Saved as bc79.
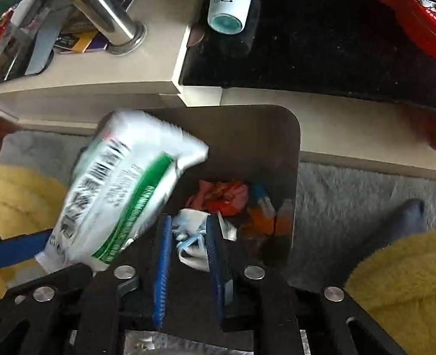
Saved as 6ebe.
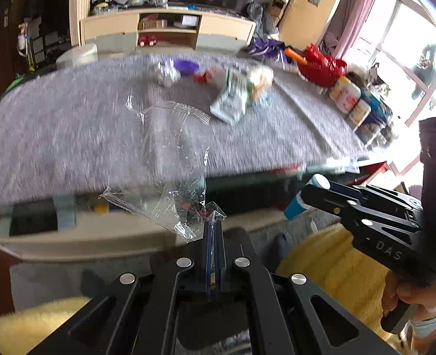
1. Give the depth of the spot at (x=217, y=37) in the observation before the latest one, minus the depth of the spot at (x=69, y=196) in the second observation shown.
10.5 centimeters.
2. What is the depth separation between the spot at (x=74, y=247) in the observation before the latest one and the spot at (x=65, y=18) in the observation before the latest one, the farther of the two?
15.7 centimeters.
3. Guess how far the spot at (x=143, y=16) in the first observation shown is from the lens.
27.2 centimeters.
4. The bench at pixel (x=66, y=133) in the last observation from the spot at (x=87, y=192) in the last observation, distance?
11.6 centimeters.
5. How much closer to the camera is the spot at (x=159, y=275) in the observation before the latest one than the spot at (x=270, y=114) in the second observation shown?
22.7 centimeters.
